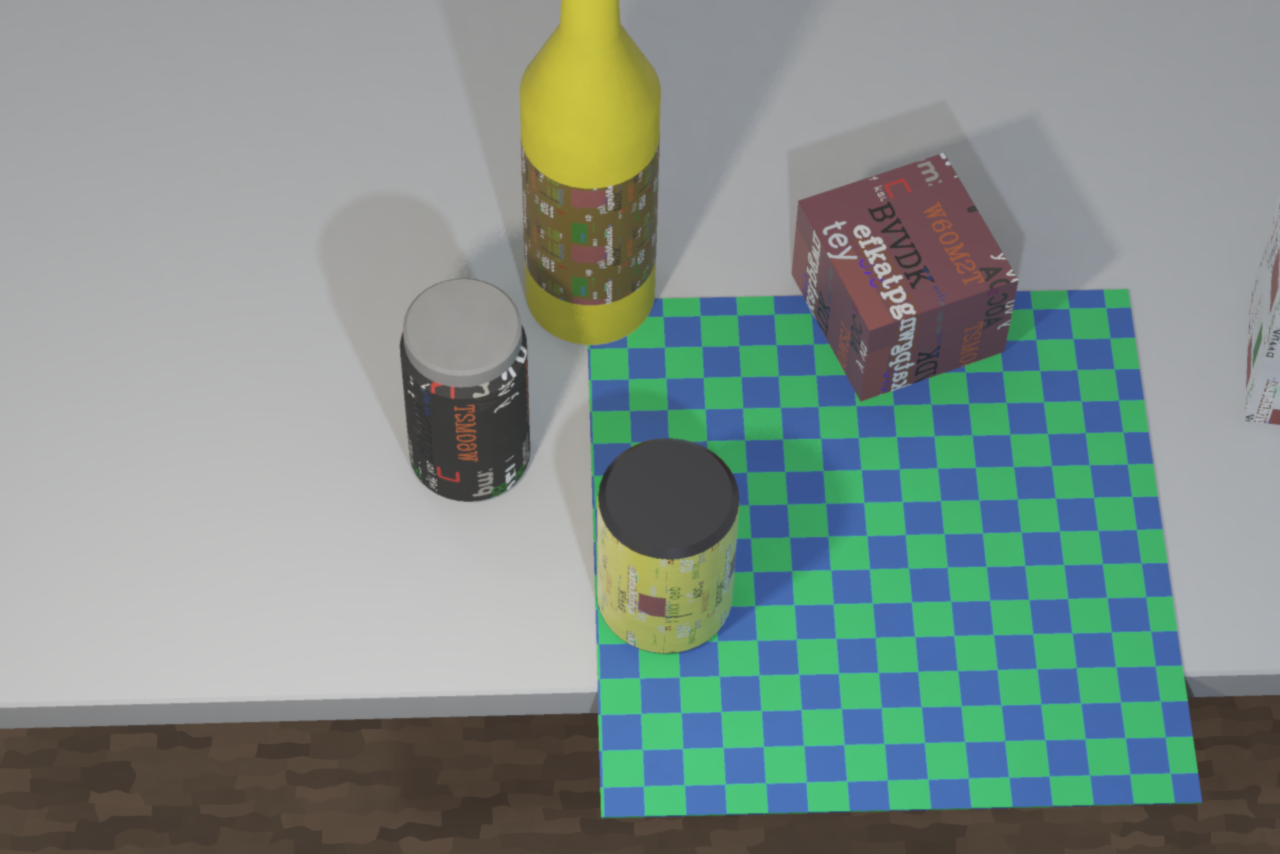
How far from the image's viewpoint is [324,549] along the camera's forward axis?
1.74 metres

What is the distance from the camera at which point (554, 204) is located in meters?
1.71

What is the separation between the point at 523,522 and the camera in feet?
5.75

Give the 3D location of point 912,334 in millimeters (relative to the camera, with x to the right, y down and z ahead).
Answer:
(153, -52, 1757)

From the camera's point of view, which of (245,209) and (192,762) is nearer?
(245,209)

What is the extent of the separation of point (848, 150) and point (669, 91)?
117mm

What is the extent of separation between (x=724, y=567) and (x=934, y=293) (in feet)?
0.70

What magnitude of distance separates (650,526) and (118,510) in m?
0.33

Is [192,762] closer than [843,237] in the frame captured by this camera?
No

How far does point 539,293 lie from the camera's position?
179.5 cm

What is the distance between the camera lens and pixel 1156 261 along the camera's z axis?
1855mm

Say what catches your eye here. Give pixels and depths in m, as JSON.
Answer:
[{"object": "can", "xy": [666, 544], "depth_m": 1.616}]

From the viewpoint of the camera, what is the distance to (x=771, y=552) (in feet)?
5.71

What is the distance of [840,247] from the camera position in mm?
1764

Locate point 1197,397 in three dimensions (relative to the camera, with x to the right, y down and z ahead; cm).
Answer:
(32.1, -1.7, 180.3)

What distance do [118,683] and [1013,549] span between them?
1.632 ft

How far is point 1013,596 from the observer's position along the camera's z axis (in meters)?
1.73

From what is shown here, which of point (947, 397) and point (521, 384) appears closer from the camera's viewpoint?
point (521, 384)
